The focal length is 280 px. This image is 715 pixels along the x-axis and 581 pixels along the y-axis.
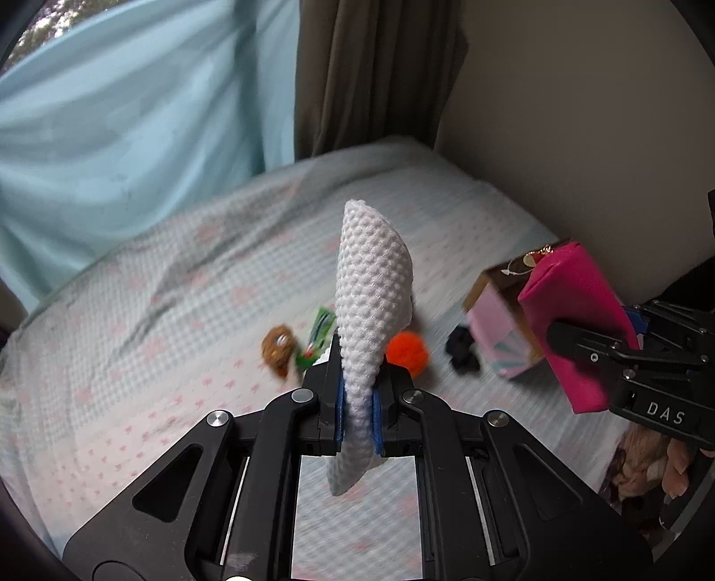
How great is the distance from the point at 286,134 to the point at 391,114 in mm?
381

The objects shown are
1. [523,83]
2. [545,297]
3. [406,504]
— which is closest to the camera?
[545,297]

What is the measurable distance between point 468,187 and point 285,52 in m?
0.695

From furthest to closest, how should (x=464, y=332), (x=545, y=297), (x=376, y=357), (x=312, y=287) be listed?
(x=312, y=287), (x=464, y=332), (x=545, y=297), (x=376, y=357)

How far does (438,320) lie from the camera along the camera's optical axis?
466 millimetres

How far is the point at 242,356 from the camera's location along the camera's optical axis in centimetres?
38.9

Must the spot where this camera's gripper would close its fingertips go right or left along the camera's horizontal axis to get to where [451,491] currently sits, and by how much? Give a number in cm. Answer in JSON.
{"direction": "right", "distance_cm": 1.9}

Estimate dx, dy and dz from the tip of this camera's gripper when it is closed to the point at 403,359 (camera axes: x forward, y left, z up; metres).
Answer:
(0.231, -0.064, -0.080)

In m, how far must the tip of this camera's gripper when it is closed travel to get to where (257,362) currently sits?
0.313

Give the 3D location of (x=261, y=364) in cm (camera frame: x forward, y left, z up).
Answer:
(38.6, 14.5, -13.4)

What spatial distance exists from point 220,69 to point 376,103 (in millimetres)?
505

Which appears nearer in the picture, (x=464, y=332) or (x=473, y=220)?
(x=464, y=332)

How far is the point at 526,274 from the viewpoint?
1.522 feet

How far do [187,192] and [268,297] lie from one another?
56.2 cm

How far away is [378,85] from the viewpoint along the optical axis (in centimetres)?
72.2

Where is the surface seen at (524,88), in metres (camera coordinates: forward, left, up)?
(0.581, -0.519, 0.583)

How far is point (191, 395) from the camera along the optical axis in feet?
1.095

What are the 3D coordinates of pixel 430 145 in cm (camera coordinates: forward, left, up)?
(95.8, -28.5, 51.1)

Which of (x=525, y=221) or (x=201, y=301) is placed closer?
(x=201, y=301)

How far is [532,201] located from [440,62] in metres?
0.580

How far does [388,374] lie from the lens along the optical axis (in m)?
0.087

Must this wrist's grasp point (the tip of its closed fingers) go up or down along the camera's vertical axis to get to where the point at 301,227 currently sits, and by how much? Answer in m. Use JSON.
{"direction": "up", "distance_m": 0.138}

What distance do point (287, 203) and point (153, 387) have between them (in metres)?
0.455

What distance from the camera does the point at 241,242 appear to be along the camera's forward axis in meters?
0.519

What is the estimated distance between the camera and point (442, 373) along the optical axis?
15.91 inches

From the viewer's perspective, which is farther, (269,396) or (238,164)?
(238,164)

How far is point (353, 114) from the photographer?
73.1 cm
